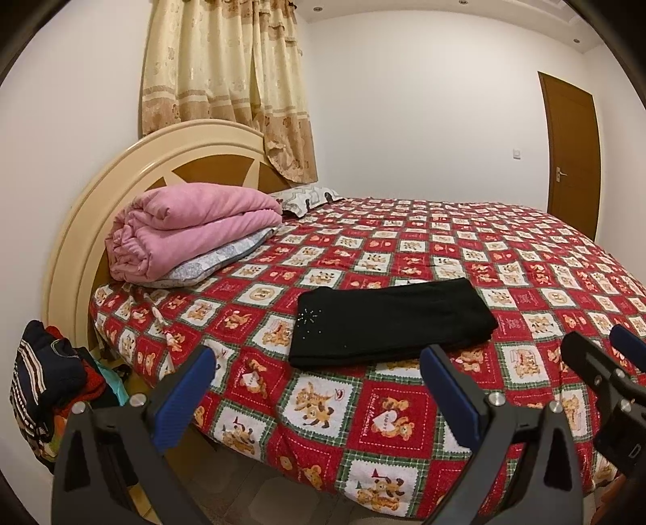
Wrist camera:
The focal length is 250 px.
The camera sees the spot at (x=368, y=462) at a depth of 20.5 centimetres.
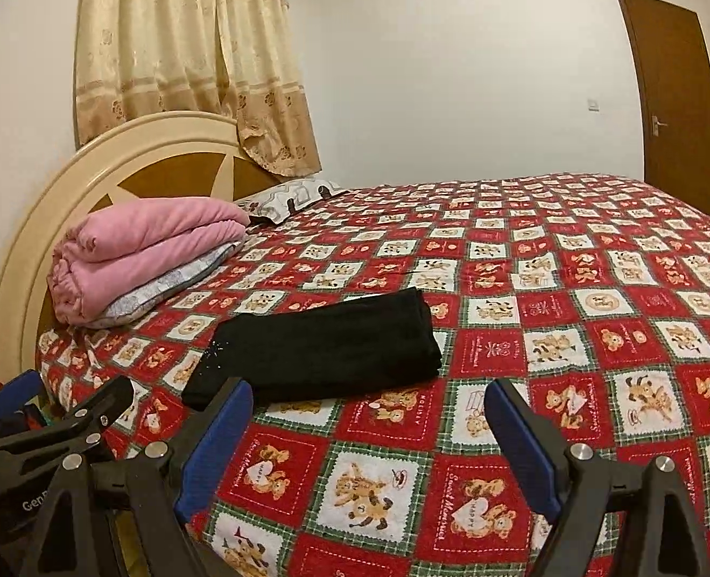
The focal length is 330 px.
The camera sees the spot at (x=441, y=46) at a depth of 183.1 centimetres.
